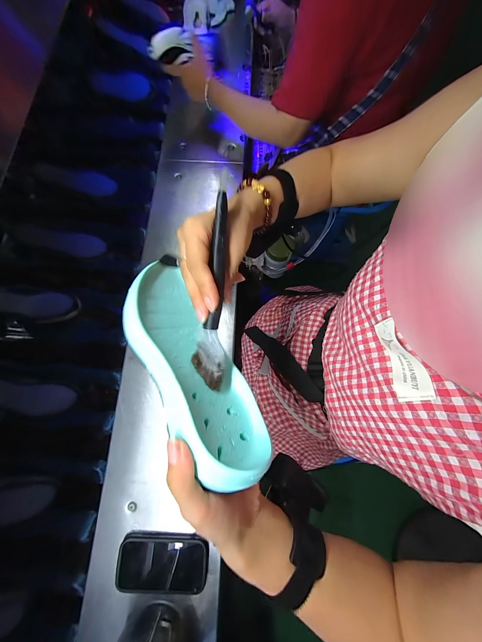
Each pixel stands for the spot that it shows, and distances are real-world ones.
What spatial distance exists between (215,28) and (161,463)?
4.437ft

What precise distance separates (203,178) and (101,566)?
0.875 meters

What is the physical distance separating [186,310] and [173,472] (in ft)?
0.512

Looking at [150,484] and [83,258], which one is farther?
[83,258]

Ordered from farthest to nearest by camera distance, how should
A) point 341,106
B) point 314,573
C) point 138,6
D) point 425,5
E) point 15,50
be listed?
point 138,6
point 15,50
point 341,106
point 425,5
point 314,573

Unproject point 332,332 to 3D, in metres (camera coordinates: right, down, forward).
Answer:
(0.121, 0.015, 0.306)

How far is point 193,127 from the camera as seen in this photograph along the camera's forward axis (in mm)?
717

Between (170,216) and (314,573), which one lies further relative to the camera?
(170,216)

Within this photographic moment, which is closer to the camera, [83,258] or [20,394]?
[20,394]

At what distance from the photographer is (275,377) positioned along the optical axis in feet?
1.229

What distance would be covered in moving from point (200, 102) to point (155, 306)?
2.374 feet

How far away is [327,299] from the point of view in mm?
411

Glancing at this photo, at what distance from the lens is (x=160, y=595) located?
1.292 feet

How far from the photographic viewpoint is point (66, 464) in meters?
0.498

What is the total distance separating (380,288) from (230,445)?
0.187 m

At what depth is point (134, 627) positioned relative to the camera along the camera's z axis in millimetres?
369

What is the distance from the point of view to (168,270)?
10.43 inches

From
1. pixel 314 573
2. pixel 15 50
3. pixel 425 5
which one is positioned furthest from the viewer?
pixel 15 50

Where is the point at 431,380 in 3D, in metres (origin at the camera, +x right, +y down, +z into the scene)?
(0.135, 0.042, 0.164)

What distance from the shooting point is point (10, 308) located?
0.515 metres

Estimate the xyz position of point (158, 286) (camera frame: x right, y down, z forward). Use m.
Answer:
(-0.088, -0.037, 0.248)

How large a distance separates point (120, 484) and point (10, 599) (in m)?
0.268

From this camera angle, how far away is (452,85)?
0.591ft
